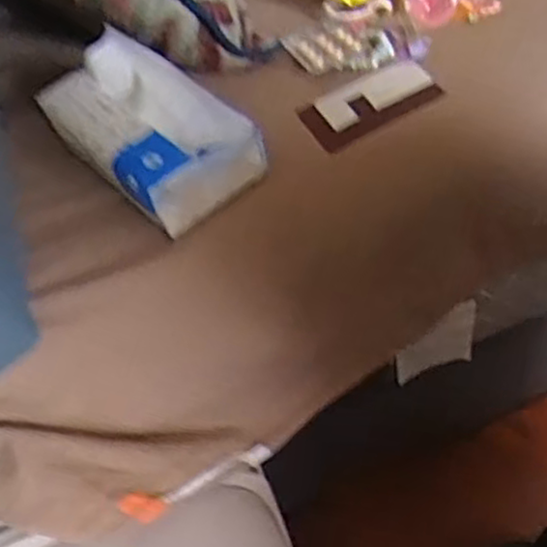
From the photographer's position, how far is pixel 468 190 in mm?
556

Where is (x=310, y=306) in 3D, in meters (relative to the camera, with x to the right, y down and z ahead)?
(0.028, 0.025, 0.529)

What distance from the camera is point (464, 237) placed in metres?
0.564

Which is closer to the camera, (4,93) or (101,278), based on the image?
(101,278)

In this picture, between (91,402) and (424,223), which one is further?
(424,223)

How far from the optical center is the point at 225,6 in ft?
1.926

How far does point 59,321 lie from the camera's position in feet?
1.580

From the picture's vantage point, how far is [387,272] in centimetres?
54.1

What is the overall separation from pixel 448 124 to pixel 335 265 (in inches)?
5.66

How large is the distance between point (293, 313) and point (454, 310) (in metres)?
0.169

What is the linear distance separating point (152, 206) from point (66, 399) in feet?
0.455

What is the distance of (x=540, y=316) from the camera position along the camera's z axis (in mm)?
709

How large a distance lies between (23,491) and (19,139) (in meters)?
0.289

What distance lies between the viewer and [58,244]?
1.654 feet

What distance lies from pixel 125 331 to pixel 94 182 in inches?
4.51

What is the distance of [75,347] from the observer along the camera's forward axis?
48.4 cm

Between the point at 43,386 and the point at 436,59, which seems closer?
the point at 43,386

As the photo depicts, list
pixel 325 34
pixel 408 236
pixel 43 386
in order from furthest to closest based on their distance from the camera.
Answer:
pixel 325 34 → pixel 408 236 → pixel 43 386

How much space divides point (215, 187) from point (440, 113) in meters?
0.190

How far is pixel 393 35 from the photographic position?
0.605 m

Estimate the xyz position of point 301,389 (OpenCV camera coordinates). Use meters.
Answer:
(0.021, 0.089, 0.541)

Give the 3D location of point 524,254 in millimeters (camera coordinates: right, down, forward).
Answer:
(218, -17, 598)

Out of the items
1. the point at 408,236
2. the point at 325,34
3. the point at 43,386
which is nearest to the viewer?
the point at 43,386
